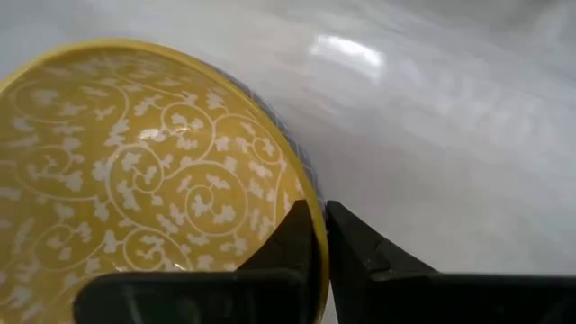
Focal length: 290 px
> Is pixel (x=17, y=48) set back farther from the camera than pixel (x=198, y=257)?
yes
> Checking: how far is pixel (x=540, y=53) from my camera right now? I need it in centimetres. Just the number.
13.8
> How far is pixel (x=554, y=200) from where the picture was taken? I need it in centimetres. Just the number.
14.2
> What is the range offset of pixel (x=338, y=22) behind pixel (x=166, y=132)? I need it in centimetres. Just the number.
3.0
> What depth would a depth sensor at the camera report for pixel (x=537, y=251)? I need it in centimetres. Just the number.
14.5
